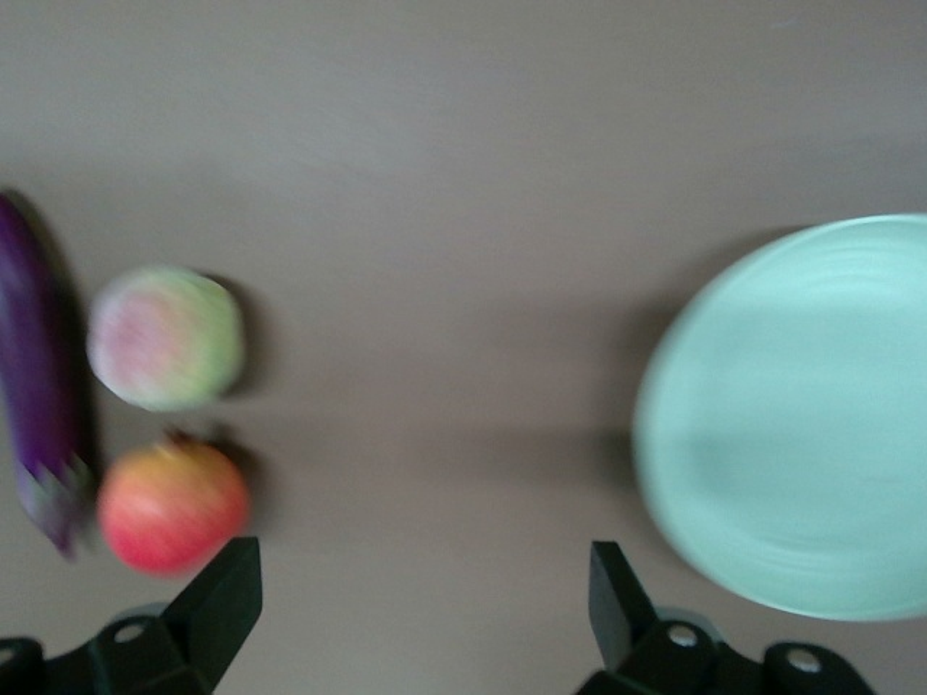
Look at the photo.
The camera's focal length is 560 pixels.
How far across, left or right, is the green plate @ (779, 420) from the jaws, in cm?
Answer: Right by 18.9 centimeters.
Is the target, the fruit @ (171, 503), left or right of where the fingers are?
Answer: Left.
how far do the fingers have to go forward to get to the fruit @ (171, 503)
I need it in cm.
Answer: 14.5 centimeters.
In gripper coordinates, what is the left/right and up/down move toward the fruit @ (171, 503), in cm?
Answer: Left by 15.3 centimeters, then down by 4.3 centimeters.
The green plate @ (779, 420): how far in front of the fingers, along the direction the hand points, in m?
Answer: 0.151 meters.
